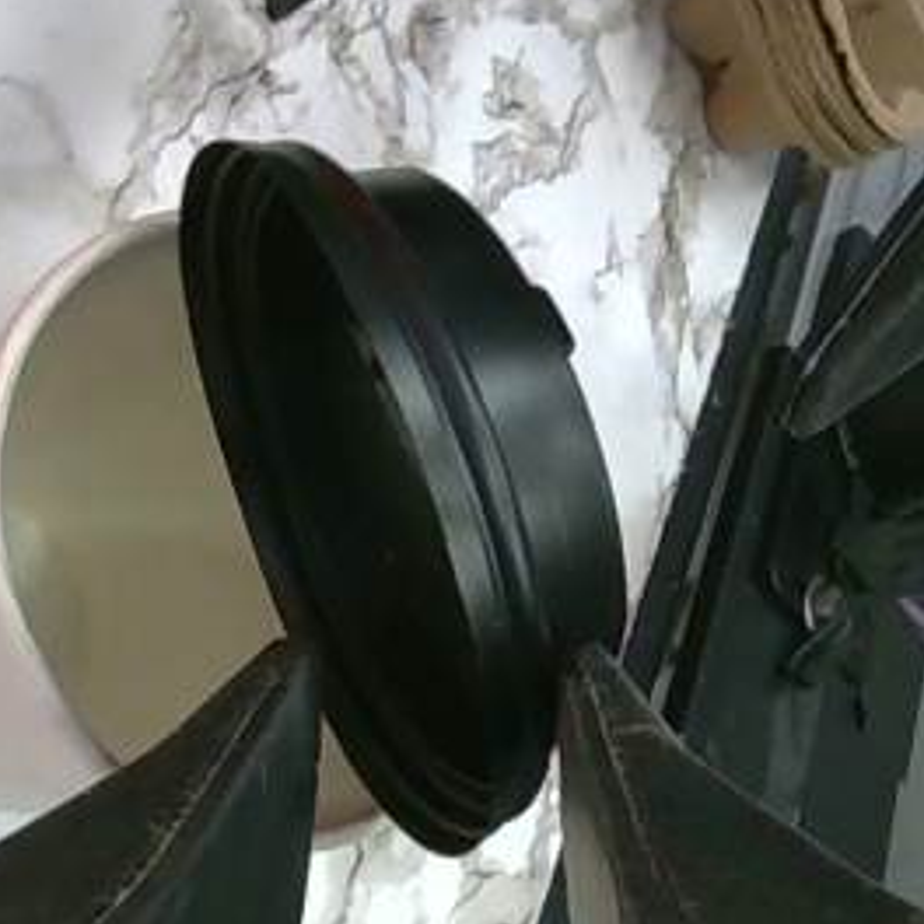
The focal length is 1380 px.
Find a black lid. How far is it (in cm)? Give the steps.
Pixel: (407, 442)
Edge pixels: (321, 155), (524, 806)
Size in pixels = √((524 - 321)² + (806 - 155)²) = 682 px
Actual size ≈ 7.6 cm
Depth = focal length · actual size / size in pixels = 1380 · 7.6 / 682 = 15.4 cm
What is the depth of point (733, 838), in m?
0.090
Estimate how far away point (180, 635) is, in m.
0.239
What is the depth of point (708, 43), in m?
0.510
